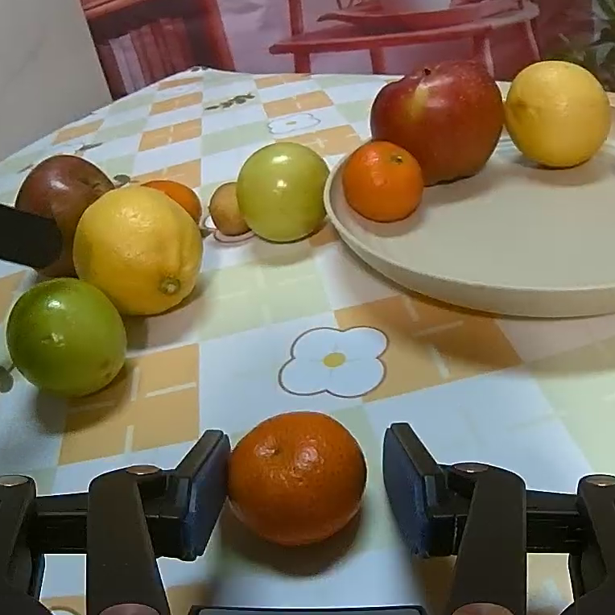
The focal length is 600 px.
Q: Wedging a spacer between the dark red apple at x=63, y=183 and the smaller orange at x=381, y=180, should it be placed just right or left of the dark red apple in the image?
A: right
Q: To move the smaller orange at x=381, y=180 onto the spot of the dark red apple by the shortest path, which way does it go in the image, left or right?
A: left
Q: Should a centred tool travel towards or away from the left side of the frame to grab the yellow lemon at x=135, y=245?
A: towards
Q: Which half of the photo would a careless crop have to discard to lose the yellow lemon, right or left?
A: left
